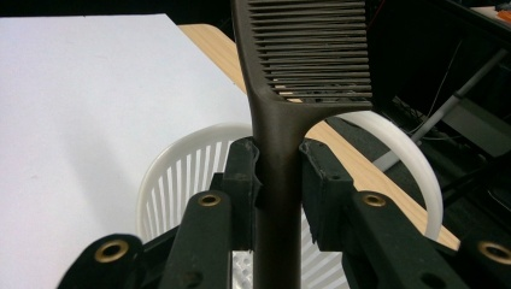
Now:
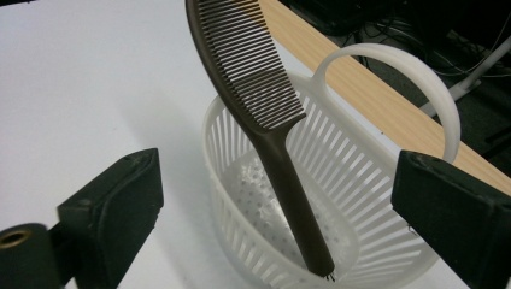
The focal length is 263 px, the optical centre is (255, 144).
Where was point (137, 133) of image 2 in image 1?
[66, 183]
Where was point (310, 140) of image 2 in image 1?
hidden
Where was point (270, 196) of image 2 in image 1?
hidden
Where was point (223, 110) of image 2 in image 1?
[170, 167]
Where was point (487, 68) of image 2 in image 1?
[426, 130]
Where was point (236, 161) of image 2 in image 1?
hidden
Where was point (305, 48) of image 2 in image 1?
hidden
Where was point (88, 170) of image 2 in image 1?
out of view
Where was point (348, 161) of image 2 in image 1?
hidden
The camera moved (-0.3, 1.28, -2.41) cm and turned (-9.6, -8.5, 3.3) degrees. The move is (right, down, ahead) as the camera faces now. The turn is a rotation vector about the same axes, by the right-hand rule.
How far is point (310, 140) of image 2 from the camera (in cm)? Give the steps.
Same point in image 1: hidden, so can't triangulate
Estimated depth ~ 20.1 cm
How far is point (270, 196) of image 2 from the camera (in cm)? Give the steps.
Same point in image 1: hidden, so can't triangulate
Estimated depth ~ 22.1 cm
